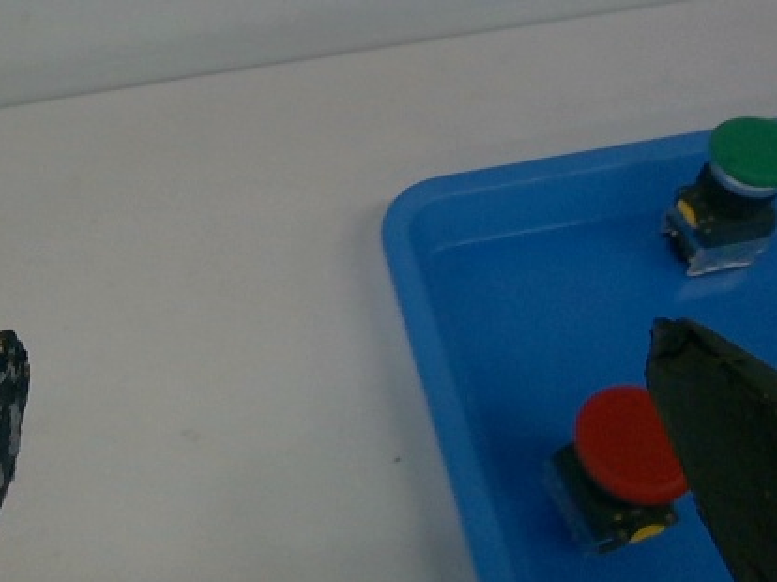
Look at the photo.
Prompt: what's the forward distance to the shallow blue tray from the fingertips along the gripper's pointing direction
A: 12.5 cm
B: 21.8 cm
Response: B

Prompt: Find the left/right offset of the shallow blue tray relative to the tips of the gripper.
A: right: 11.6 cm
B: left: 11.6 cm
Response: A

